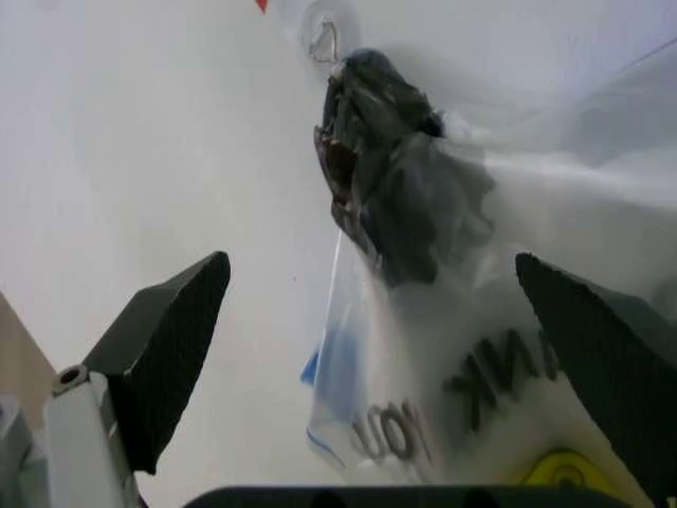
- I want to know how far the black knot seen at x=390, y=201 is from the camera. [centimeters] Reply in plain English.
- About 18.4cm.
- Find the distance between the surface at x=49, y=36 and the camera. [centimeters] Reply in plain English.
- Roughly 35.9cm.
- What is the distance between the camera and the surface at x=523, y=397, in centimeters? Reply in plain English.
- Roughly 20.9cm from the viewpoint.
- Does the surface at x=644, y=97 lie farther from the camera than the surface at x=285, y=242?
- no
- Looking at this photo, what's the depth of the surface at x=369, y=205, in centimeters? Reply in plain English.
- The camera is 18.8cm from the surface at x=369, y=205.
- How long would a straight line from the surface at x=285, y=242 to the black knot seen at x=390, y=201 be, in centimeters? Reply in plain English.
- ~13.7cm
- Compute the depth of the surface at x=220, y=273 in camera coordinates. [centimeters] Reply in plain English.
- Around 11.5cm.
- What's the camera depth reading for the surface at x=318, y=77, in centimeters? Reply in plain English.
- Approximately 23.6cm.
